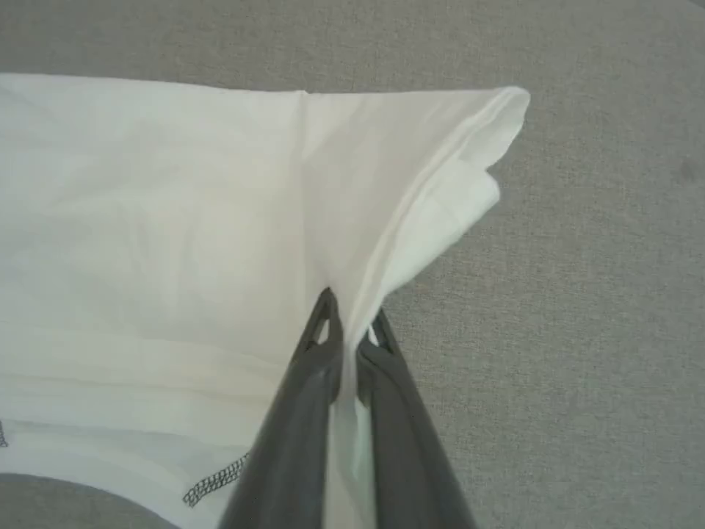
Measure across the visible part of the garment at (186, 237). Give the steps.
Physical span ≈ 19.2 cm
Endpoints: (173, 436), (196, 86)
Span in the image = √((196 - 173)² + (436 - 86)²) = 351 px
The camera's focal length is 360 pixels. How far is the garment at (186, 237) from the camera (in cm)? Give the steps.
Distance = focal length · physical span / span in the image = 360 · 19.2 / 351 = 19.7 cm
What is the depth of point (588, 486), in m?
0.19
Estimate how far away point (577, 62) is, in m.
0.24
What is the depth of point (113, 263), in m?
0.19
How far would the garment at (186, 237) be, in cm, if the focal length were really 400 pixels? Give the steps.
Distance = focal length · physical span / span in the image = 400 · 19.2 / 351 = 21.9 cm
